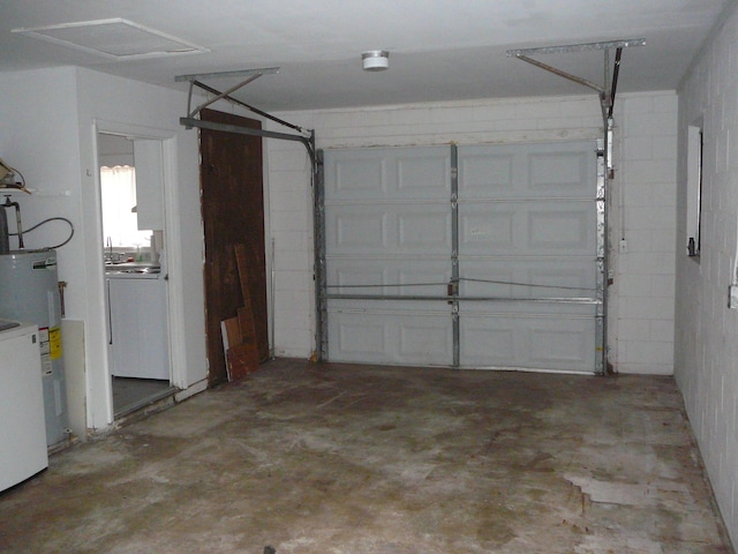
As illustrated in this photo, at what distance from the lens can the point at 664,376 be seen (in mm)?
6191

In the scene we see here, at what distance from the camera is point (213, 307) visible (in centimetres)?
618

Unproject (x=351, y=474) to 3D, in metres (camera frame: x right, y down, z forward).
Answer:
(-0.10, 1.13, 4.06)

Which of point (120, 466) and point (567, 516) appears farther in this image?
point (120, 466)

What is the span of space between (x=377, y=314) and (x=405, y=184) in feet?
4.26

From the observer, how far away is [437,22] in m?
3.67

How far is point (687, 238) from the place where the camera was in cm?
524

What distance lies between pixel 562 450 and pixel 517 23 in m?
2.52

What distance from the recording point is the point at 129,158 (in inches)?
318

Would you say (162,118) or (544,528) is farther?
(162,118)

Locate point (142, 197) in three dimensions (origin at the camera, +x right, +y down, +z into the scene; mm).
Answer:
(-1836, -640, 5750)

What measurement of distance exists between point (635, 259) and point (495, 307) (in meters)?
1.31

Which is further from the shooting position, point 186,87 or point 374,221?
point 374,221

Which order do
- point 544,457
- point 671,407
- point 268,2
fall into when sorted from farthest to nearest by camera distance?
point 671,407, point 544,457, point 268,2

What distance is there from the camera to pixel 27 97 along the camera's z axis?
4684 mm

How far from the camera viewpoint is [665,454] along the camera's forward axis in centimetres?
429

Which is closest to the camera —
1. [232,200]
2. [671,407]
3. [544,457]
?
[544,457]

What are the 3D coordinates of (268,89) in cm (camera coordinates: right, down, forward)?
(-81, -151, 573)

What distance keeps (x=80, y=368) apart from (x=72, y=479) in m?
0.88

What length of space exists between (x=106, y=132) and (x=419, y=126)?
294cm

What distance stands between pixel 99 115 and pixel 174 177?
89 centimetres

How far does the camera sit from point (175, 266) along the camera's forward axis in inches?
223

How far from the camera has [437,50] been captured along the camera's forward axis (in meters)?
4.36
